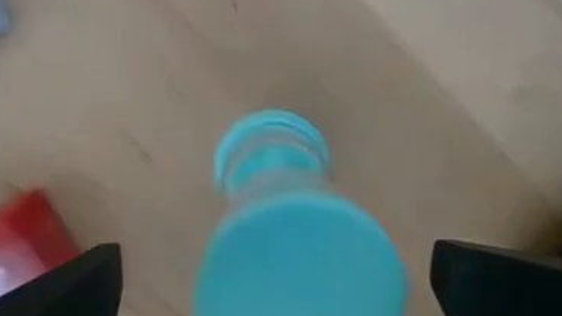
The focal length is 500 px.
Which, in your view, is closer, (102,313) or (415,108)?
(102,313)

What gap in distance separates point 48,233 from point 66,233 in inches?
0.47

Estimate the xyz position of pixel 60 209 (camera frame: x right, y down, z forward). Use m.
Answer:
(-0.089, 0.021, 0.193)

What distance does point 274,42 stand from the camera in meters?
0.182

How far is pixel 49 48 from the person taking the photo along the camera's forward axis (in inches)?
6.93

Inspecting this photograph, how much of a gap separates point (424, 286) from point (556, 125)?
0.081 meters

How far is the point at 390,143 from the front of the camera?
0.196m

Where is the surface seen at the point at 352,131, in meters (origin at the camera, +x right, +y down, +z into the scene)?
(0.027, -0.010, 0.194)

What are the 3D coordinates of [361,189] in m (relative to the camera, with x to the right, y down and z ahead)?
(0.031, 0.013, 0.201)

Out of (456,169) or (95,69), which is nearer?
(95,69)

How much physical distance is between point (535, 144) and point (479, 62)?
0.041 metres

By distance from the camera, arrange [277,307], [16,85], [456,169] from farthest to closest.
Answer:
[456,169] → [16,85] → [277,307]

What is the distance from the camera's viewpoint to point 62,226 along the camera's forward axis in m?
0.192

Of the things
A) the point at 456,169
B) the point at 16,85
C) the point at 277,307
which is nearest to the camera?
the point at 277,307

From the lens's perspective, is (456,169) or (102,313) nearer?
(102,313)

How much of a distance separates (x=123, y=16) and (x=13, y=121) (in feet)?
0.195

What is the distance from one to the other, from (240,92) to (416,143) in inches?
2.77

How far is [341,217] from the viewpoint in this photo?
0.292 ft

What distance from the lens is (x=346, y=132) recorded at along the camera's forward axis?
0.636 feet

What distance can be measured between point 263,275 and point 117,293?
0.036m

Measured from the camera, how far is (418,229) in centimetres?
20.7

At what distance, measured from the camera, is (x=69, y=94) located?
18.1 centimetres

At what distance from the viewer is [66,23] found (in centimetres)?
17.4
